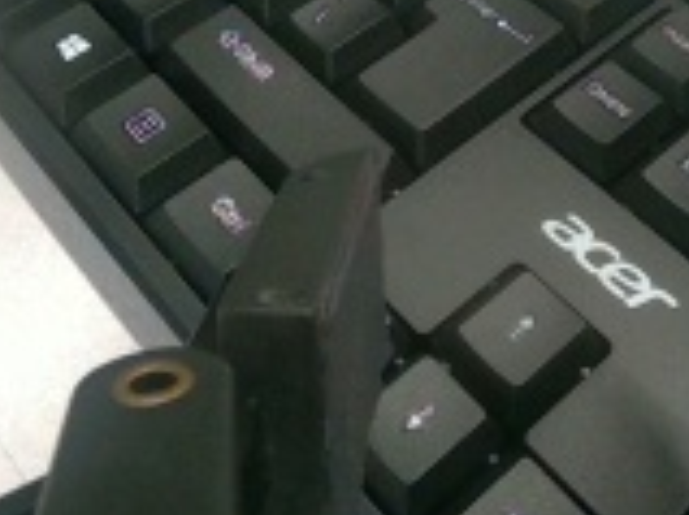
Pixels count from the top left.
Length of the straight line joining pixel <305, 426> and pixel <669, 58>? [cm] Use a full sentence.
=> A string stretched from pixel <305, 426> to pixel <669, 58> would measure 10.3 centimeters.
Which is further into the scene, pixel <305, 426> or pixel <669, 58>? Use a full sentence.
=> Between pixel <305, 426> and pixel <669, 58>, the more distant from the lens is pixel <669, 58>.
Could you check if pixel <145, 188> is closer to the camera than 6 centimeters?
=> Nope.
Camera-wise, pixel <270, 348> or pixel <569, 214>, which is closer? Use a full sentence.
=> Of pixel <270, 348> and pixel <569, 214>, the one in front from the camera's view is pixel <270, 348>.
What's the camera depth reading for pixel <175, 140>? [cm] Use a full sentence.
=> The camera sees pixel <175, 140> at a depth of 15.4 centimeters.
Depth estimate for pixel <457, 361>, please. [cm] Use a full sentence.
=> Pixel <457, 361> appears at a camera distance of 13.1 centimeters.
how far between pixel <569, 214> and pixel <270, 348>
[cm] Use a full sentence.
=> The 3D distance between pixel <569, 214> and pixel <270, 348> comes to 7.9 centimeters.
